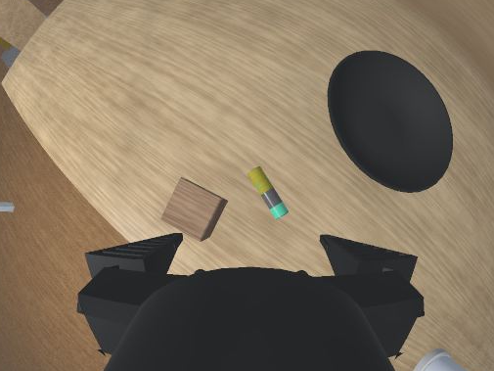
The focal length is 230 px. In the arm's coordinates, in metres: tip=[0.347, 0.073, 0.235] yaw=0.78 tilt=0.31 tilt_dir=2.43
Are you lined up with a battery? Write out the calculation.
Battery: pixel (267, 192)
Where the gripper would land: (254, 224)
Gap right in the image ≈ 0.015 m
Gap up in the image ≈ 0.038 m
Image right, in the arm's axes = (cos(yaw), sin(yaw)) = (cos(0.78), sin(0.78)) = (0.711, 0.703)
Image up, in the arm's axes = (-sin(yaw), cos(yaw)) = (-0.703, 0.711)
Move = gap right × image right + gap up × image up = 0.015 × (0.711, 0.703) + 0.038 × (-0.703, 0.711) = (-0.016, 0.038) m
Goal = tip + move = (0.347, 0.073) + (-0.016, 0.038) = (0.331, 0.111) m
Distance to move = √((-0.016)² + 0.038²) = 0.041 m
Lined up (within 0.02 m)? 0.041 ≥ 0.02, so no
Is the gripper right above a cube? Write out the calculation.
Cube: pixel (194, 209)
Where the gripper would land: (254, 224)
Gap right in the image ≈ -0.063 m
Gap up in the image ≈ 0.016 m
Image right, in the arm's axes = (cos(yaw), sin(yaw)) = (cos(0.78), sin(0.78)) = (0.711, 0.703)
Image up, in the arm's axes = (-sin(yaw), cos(yaw)) = (-0.703, 0.711)
Move = gap right × image right + gap up × image up = -0.063 × (0.711, 0.703) + 0.016 × (-0.703, 0.711) = (-0.056, -0.033) m
Goal = tip + move = (0.347, 0.073) + (-0.056, -0.033) = (0.291, 0.040) m
Distance to move = √((-0.056)² + (-0.033)²) = 0.065 m
Lined up (within 0.02 m)? 0.065 ≥ 0.02, so no
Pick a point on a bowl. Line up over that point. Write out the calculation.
Bowl: pixel (390, 120)
Where the gripper would land: (254, 224)
Gap right in the image ≈ 0.198 m
Gap up in the image ≈ 0.147 m
Image right, in the arm's axes = (cos(yaw), sin(yaw)) = (cos(0.78), sin(0.78)) = (0.711, 0.703)
Image up, in the arm's axes = (-sin(yaw), cos(yaw)) = (-0.703, 0.711)
Move = gap right × image right + gap up × image up = 0.198 × (0.711, 0.703) + 0.147 × (-0.703, 0.711) = (0.037, 0.244) m
Goal = tip + move = (0.347, 0.073) + (0.037, 0.244) = (0.384, 0.317) m
Distance to move = √(0.037² + 0.244²) = 0.247 m
Lined up before moving (within 0.02 m)? 0.247 ≥ 0.02, so no
